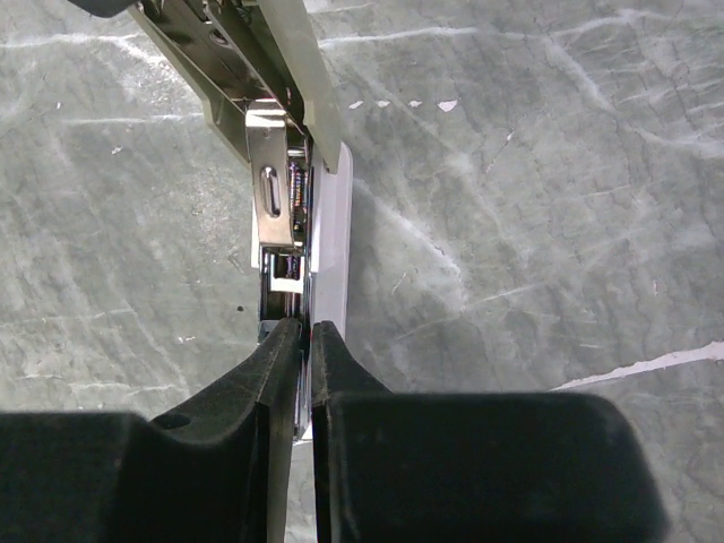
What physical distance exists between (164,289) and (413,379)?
0.099 metres

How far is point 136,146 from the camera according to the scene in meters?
0.176

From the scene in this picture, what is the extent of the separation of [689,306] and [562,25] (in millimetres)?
97

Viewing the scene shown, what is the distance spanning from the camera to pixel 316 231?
0.144m

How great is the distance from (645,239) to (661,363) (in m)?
0.041

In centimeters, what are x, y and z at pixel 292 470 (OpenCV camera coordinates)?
(-2.7, 7.6, 18.6)

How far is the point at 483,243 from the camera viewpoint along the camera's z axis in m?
0.167

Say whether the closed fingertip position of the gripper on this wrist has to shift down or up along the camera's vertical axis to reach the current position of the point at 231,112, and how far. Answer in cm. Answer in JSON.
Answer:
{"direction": "up", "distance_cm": 5.8}

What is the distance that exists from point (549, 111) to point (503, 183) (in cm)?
2.6

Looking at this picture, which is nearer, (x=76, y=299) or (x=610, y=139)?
(x=610, y=139)

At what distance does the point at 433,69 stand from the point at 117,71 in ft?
0.375

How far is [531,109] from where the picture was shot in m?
0.160

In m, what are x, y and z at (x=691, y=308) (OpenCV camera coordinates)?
(0.104, 0.012, 0.162)

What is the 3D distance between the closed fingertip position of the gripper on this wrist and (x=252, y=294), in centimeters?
3.9

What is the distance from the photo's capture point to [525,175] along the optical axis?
0.163 m

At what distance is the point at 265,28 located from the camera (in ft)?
0.314

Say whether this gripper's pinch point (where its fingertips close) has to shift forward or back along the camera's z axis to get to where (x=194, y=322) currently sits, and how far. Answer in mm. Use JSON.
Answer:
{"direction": "forward", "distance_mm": 34}

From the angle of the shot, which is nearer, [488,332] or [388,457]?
[388,457]

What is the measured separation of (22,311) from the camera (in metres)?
0.191

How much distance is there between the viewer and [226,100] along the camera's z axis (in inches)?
4.61

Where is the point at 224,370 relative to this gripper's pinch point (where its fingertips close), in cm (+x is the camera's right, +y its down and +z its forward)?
(-3.6, 2.0, 3.5)

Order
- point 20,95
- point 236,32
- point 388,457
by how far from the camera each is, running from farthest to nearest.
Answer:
point 20,95 > point 236,32 > point 388,457

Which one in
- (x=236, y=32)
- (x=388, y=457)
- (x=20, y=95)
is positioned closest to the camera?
(x=388, y=457)

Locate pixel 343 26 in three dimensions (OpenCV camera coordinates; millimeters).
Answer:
(-6, -82, 162)

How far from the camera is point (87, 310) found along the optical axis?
0.187m

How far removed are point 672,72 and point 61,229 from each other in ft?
0.716

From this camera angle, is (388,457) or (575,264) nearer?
(388,457)
